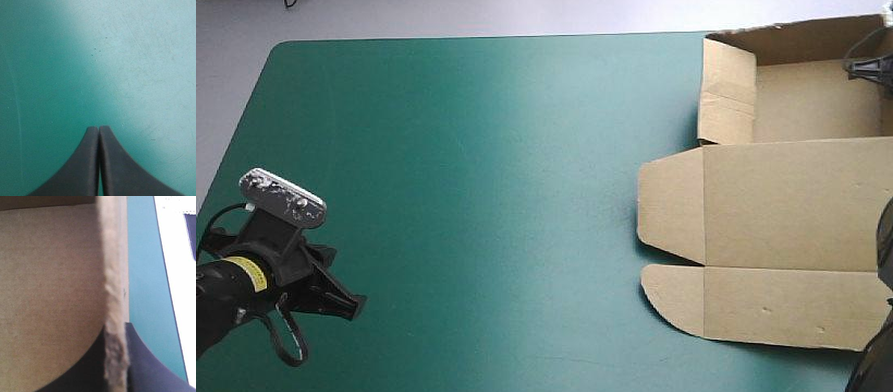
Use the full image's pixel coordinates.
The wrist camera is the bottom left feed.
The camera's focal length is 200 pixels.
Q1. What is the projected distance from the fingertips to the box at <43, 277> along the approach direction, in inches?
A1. around 1.8 inches

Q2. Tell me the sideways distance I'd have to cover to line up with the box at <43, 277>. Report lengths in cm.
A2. left 5.8 centimeters

